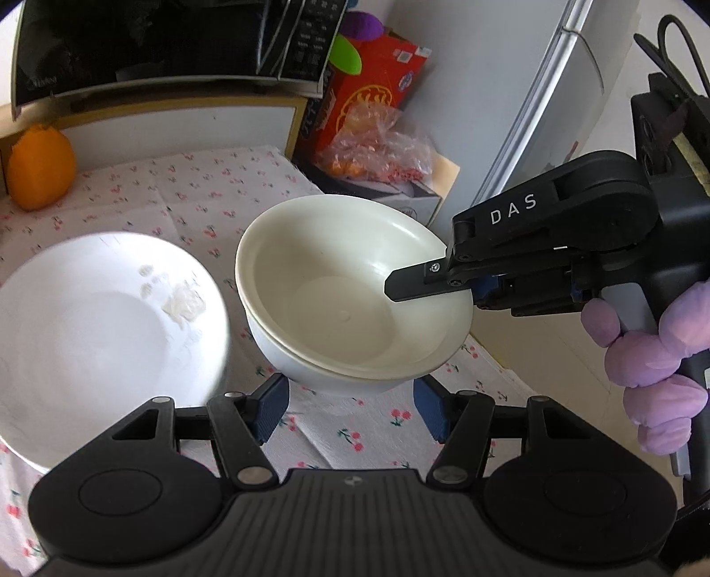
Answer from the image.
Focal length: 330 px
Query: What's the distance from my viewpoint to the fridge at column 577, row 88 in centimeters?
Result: ~56.3 centimetres
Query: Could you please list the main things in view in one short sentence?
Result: There are two white bowls, an orange round fruit, a microwave, a red box, a plastic bag, a fridge, a cherry-print tablecloth and two black grippers.
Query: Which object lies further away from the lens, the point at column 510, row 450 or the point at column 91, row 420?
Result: The point at column 510, row 450
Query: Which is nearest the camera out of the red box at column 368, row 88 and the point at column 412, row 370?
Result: The point at column 412, row 370
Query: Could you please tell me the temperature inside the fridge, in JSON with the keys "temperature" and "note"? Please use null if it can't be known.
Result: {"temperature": null, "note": "I can't tell the temperature inside the fridge from a photo."}
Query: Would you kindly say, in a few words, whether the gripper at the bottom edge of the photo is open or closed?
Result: It is open.
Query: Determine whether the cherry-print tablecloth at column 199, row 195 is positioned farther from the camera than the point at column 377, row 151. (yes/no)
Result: No
